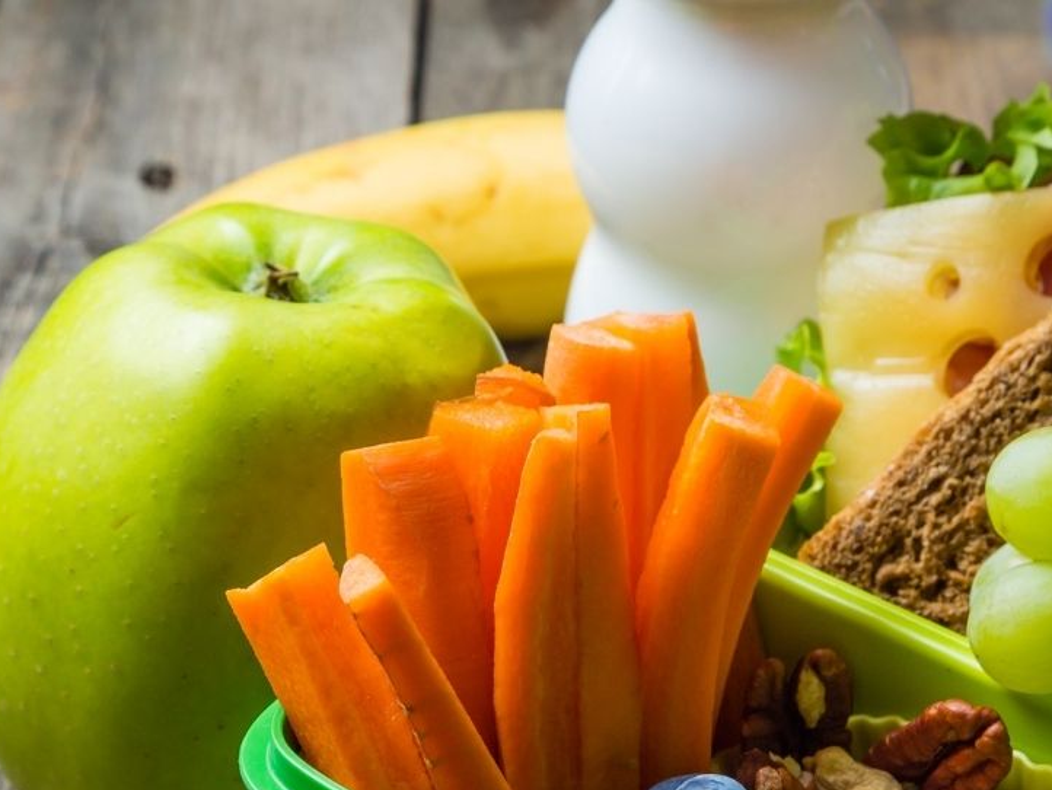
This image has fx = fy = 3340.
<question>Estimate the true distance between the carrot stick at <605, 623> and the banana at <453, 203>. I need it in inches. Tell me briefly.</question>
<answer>Estimated: 8.9 inches.</answer>
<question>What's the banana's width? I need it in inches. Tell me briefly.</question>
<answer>1.2 inches, roughly.</answer>
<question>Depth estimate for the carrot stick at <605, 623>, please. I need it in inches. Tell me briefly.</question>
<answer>18.8 inches or so.</answer>
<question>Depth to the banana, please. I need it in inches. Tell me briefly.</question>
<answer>Depth: 26.7 inches.</answer>
